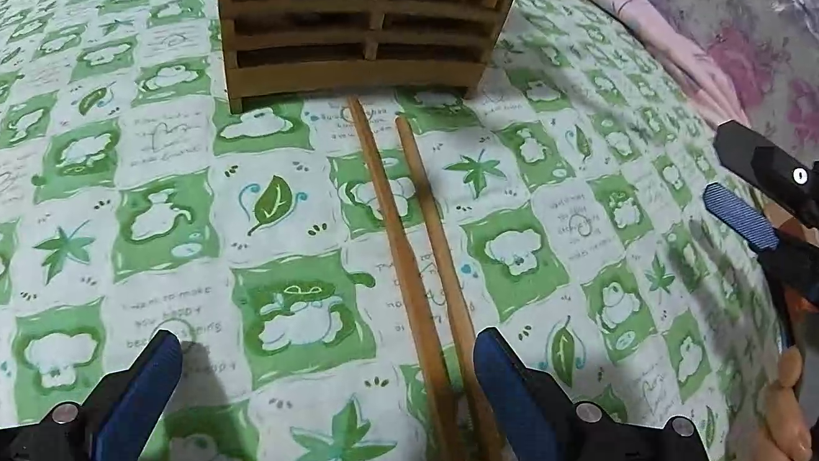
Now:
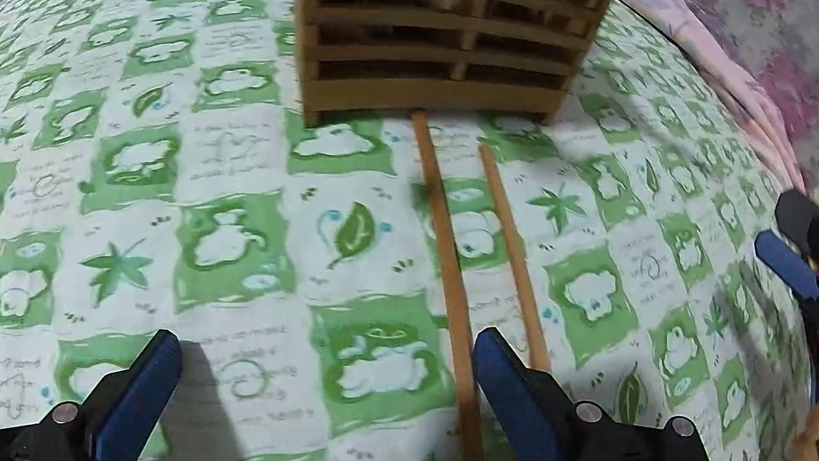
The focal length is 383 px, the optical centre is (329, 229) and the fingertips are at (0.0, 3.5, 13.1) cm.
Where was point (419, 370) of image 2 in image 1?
[334, 322]
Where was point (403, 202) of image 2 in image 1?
[319, 173]
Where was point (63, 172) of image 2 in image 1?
[18, 169]
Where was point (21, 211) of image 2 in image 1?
out of view
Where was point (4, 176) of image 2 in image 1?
out of view
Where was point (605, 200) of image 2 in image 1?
[529, 164]
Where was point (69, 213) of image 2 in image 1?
[24, 204]
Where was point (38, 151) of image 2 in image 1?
out of view
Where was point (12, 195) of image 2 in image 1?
out of view
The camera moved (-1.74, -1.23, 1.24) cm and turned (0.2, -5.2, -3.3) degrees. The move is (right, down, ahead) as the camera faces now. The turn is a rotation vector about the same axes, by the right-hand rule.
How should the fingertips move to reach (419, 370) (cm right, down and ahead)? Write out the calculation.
Match in image 1: (334, 322)
Lens distortion: too large to triangulate
Estimated depth ≈ 11.5 cm
Right of the camera ≈ 2.9 cm
Down from the camera ≈ 4.5 cm
From the fingertips = (right, down, depth) - fingertips = (2.9, 4.5, 11.5) - (0.0, 3.5, 13.1) = (2.9, 1.0, -1.6) cm
Between the fingers? maybe
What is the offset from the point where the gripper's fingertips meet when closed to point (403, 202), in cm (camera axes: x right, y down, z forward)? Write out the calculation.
Match in image 1: (319, 173)
Lens distortion: small
Without the rotation = (319, 173) rotated by (-0.2, 5.2, 3.3) degrees = (357, 175)
Shift in x = 357 - 403 = -46 px
Pixels from centre = 357 - 329 = 28 px
Depth = (focal length × move right - pixels from centre × move ahead) / shift = (383 × (-1.74) - 28 × 1.24) / (-46) = (-666.42 - 34.72) / (-46) = -701.14 / (-46) = 15.2 cm
Right of the camera = (x - centre x) × depth / focal length = (403 - 329) × 15.2 / 383 = 2.9 cm
Down from the camera = (y - centre y) × depth / focal length = (202 - 229) × 15.2 / 383 = -1.1 cm
From the fingertips = (right, down, depth) - fingertips = (2.9, -1.1, 15.2) - (0.0, 3.5, 13.1) = (2.9, -4.6, 2.1) cm
Between the fingers? no
